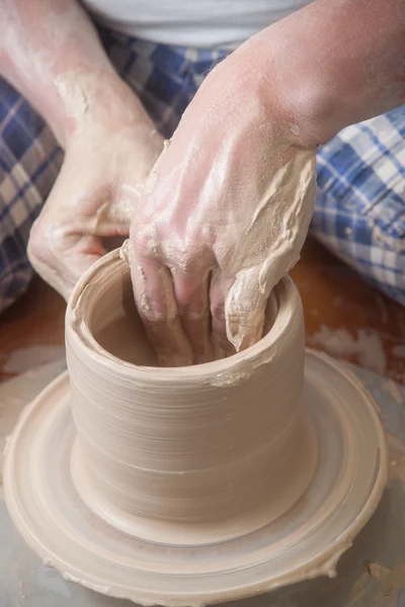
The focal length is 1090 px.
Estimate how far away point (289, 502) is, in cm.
69.0
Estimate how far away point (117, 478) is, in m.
0.672
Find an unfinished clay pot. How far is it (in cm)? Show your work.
Location: (185, 415)
Endpoints: (66, 344), (307, 482)
Span in the image = √((307 - 66)² + (482 - 344)²) = 278 px
Actual span ≈ 16.6 cm
Distance from the camera = focal length × actual span / span in the image = 1090 × 16.6 / 278 = 65.1 cm
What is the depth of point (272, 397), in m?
0.645
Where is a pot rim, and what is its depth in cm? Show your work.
Location: (182, 372)
Endpoints: (65, 324), (294, 332)
Span in the image = √((294 - 65)² + (332 - 324)²) = 229 px
Actual span ≈ 13.4 cm
Distance from the camera = focal length × actual span / span in the image = 1090 × 13.4 / 229 = 63.8 cm
